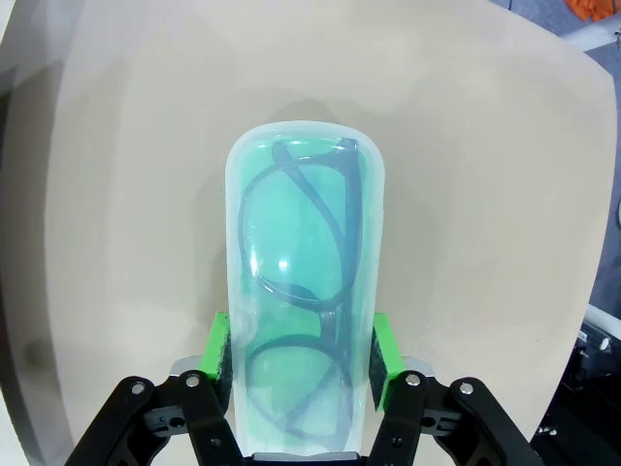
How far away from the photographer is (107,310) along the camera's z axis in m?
0.16

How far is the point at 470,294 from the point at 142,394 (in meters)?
0.15

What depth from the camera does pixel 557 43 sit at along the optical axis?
14.4cm

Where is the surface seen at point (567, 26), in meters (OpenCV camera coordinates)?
(0.998, -0.829, 0.920)

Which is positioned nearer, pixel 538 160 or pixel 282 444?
pixel 282 444

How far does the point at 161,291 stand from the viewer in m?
0.16

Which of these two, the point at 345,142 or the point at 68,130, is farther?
the point at 68,130

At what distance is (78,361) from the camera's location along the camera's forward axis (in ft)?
0.54

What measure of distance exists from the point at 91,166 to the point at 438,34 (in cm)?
17.9

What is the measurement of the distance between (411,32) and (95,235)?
0.18m

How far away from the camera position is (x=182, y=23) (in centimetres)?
13.5

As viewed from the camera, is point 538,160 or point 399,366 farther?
point 538,160

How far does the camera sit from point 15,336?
0.16 m

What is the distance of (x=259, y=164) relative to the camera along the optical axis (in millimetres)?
117

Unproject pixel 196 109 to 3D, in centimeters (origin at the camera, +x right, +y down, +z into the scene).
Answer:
(-5.1, -5.8, 14.3)

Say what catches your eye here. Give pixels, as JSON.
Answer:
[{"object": "clear oblong case", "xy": [303, 291]}]

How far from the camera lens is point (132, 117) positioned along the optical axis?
5.58 inches

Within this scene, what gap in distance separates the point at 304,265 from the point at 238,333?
37 mm
